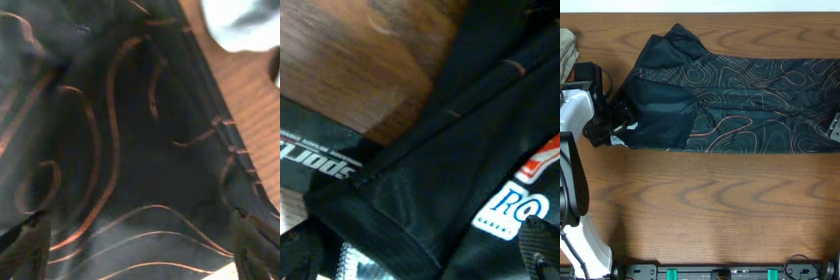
Is the patterned cloth near <86, 140> sitting left or right of the fingertips?
Confirmed: left.
distance camera the patterned cloth near <86, 140>
I'd estimate 0.120 m.
Should the arm shift up or down, in the image from its camera, to be aimed at the patterned cloth near <86, 140>?
Direction: up.
